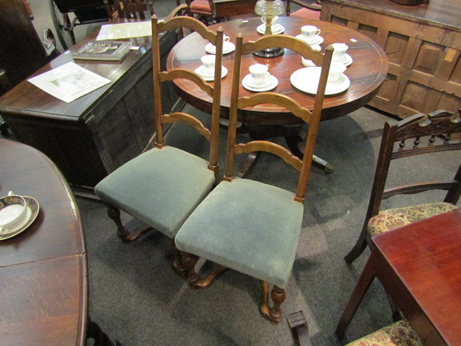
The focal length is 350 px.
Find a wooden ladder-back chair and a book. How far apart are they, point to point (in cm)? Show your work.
Wooden ladder-back chair: at (254, 205), depth ≈ 135.4 cm
Book: at (103, 50), depth ≈ 204.8 cm
Difference in the image plane ≈ 119.6 cm
Depth difference = 204.8 - 135.4 = 69.4 cm
Total distance = sqrt(difference in the image plane^2 + depth difference^2) = sqrt(119.6^2 + 69.4^2) = 138.3 cm
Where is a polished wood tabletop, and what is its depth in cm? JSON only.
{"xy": [282, 69], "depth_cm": 166.0}
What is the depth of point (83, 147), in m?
1.77
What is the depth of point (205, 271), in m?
1.67
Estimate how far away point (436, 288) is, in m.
0.92
